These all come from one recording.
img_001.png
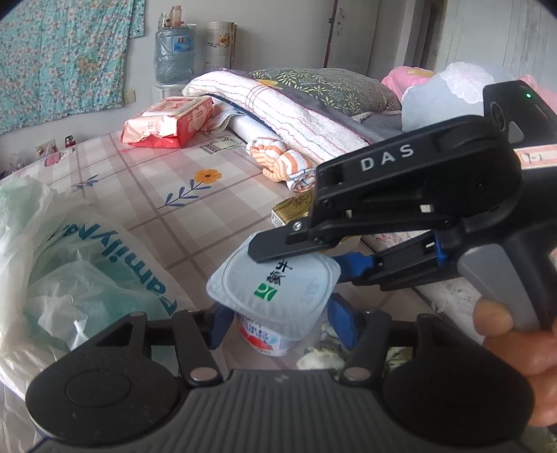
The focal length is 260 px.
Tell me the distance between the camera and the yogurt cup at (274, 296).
roughly 12.3 centimeters
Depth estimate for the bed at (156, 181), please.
roughly 30.3 centimeters
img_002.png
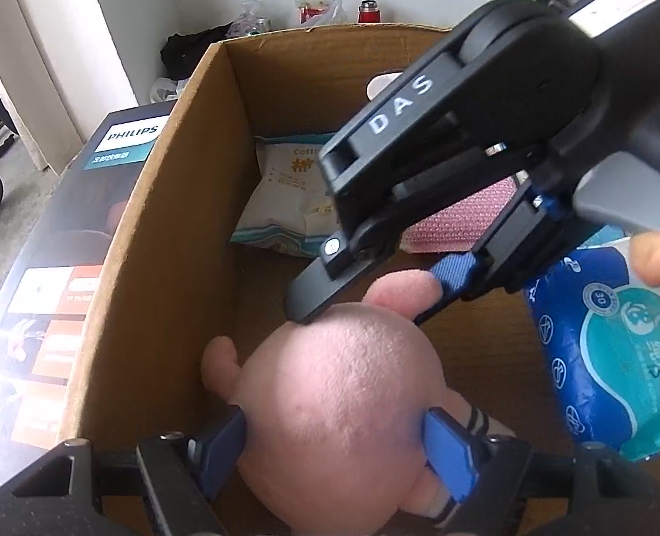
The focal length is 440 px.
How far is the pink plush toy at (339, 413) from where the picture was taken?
roughly 12.8 centimeters
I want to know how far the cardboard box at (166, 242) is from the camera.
roughly 18.8 centimeters
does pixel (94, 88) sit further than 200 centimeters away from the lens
no
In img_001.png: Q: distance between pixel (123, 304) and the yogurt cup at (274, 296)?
roughly 7.9 centimeters
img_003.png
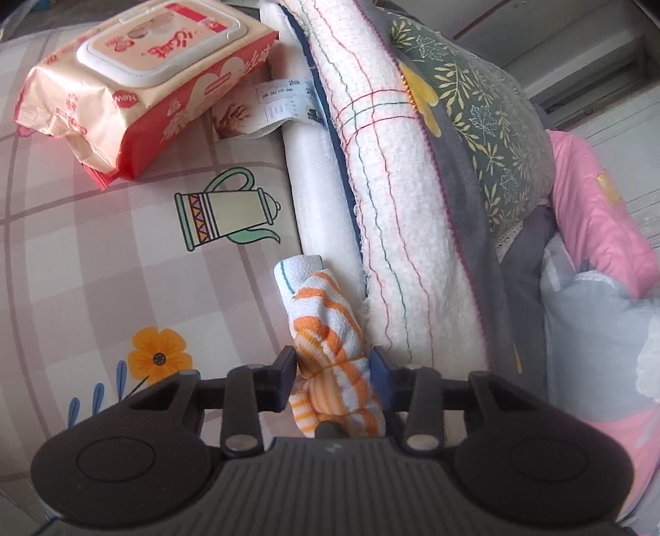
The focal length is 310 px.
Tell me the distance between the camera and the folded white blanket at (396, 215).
roughly 17.0 centimeters
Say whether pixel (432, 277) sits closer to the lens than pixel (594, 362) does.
yes
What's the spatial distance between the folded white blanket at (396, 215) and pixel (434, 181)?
roughly 3.3 centimeters
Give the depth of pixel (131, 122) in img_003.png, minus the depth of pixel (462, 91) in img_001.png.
-18.8 centimeters
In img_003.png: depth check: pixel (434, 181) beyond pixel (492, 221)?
no
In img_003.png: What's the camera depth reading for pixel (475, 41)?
roughly 155.2 centimeters
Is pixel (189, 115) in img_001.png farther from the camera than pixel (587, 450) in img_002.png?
yes
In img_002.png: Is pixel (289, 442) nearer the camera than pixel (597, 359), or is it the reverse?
pixel (289, 442)
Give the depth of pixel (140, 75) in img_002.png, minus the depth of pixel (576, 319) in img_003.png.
107.6 centimeters
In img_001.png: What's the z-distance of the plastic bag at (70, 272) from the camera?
roughly 10.4 centimeters
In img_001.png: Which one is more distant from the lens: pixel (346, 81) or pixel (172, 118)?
pixel (346, 81)
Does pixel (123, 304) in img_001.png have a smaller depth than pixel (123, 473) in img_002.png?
no
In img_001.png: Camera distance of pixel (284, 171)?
roughly 28.8 centimeters
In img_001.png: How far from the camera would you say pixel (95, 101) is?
roughly 121.7 centimeters
